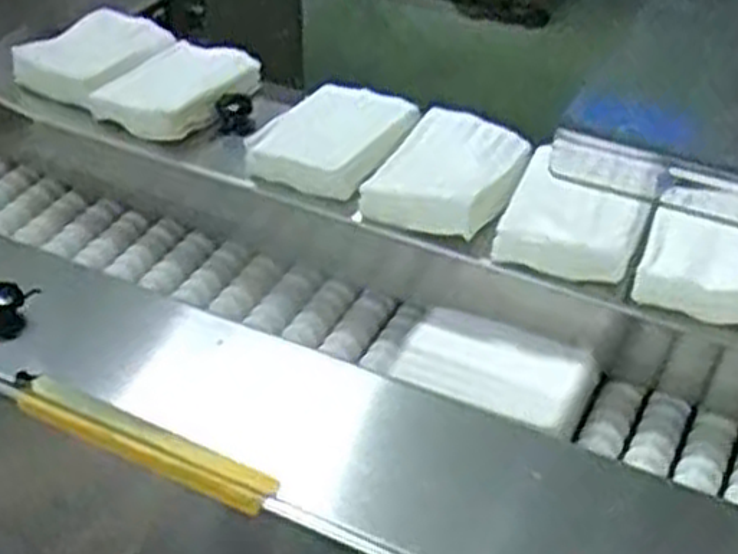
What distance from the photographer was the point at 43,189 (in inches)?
29.90

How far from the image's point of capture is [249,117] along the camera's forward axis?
71.4 cm

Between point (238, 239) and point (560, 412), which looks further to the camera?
point (238, 239)

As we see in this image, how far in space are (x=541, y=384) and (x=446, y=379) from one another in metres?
0.05

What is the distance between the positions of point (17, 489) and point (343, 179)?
541mm

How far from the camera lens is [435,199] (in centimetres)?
60.1

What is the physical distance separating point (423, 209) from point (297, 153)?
0.10m

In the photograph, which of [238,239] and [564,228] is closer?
[564,228]

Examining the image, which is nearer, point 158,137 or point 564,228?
point 564,228

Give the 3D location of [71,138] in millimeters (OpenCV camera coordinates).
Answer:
(-208, -97, 732)

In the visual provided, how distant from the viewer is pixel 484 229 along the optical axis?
1.969ft

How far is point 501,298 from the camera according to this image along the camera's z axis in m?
0.64

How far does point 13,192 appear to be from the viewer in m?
0.76

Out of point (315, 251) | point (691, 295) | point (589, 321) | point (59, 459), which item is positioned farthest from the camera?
point (59, 459)

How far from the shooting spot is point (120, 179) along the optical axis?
0.75 meters

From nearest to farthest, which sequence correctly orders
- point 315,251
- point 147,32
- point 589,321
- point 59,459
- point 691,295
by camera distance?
point 691,295, point 589,321, point 315,251, point 147,32, point 59,459

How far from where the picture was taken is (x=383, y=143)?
65.8 cm

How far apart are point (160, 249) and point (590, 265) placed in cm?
29.4

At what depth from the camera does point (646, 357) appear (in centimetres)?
62.3

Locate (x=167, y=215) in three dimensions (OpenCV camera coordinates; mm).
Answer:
(-141, -43, 736)

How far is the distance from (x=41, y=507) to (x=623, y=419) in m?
0.64

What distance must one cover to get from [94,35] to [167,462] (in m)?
0.41

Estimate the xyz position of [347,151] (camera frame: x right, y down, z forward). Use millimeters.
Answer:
(-13, -78, 657)
